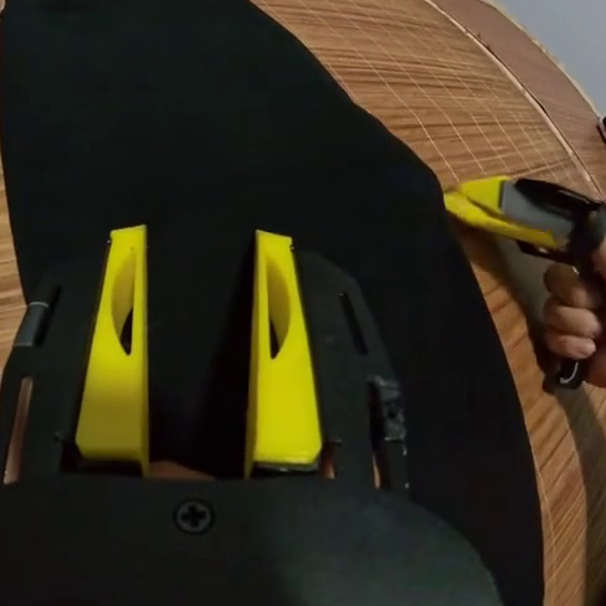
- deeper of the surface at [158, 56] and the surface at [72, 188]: The surface at [158, 56].
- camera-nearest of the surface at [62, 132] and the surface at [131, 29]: The surface at [62, 132].
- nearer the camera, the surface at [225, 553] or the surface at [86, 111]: The surface at [225, 553].
